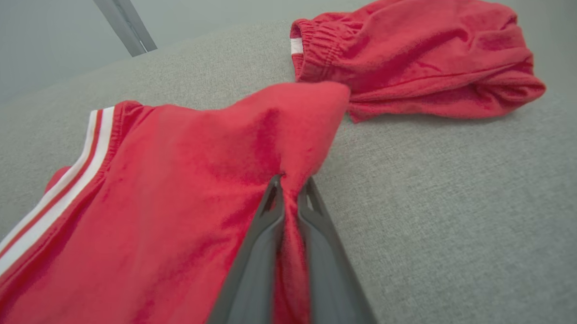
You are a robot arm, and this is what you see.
What is the distance between pixel x=402, y=232 and pixel x=511, y=167, measured point to point, in cm?
8.2 centimeters.
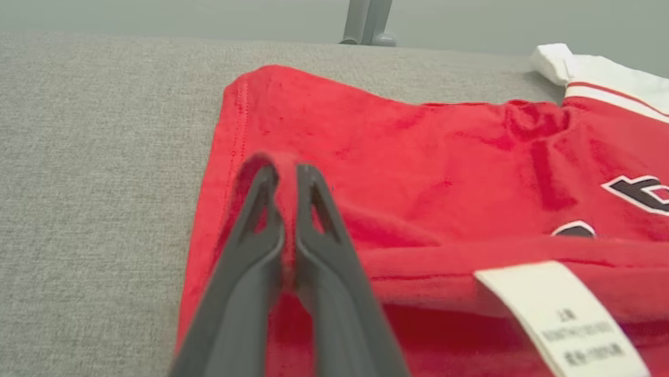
What is the distance between pixel x=5, y=357 and pixel x=457, y=22, measured point to point, in cm?
72.4 centimeters.
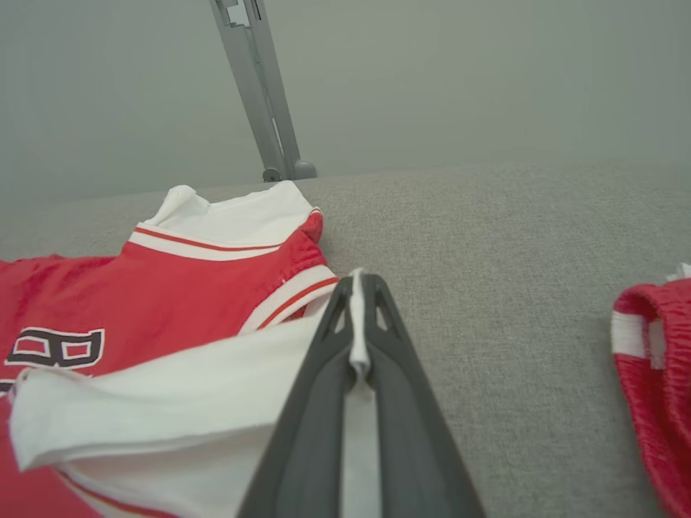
What is the distance between pixel x=420, y=332 and the garment located at x=103, y=302, measured point to point, in cm?
19.8 centimeters.
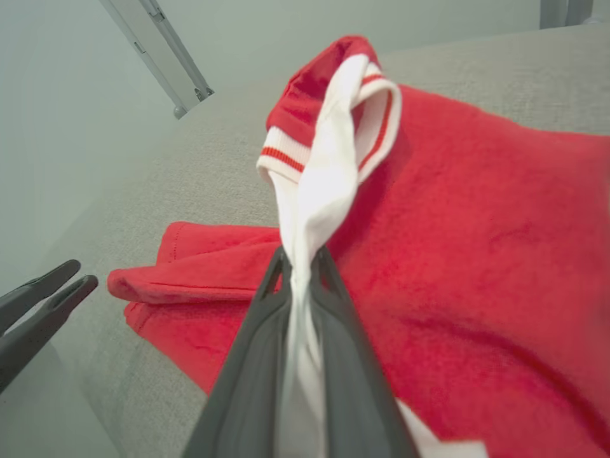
What is the distance between pixel x=108, y=385 and pixel x=136, y=45, measured point to point, in cm?
102.3 centimeters.
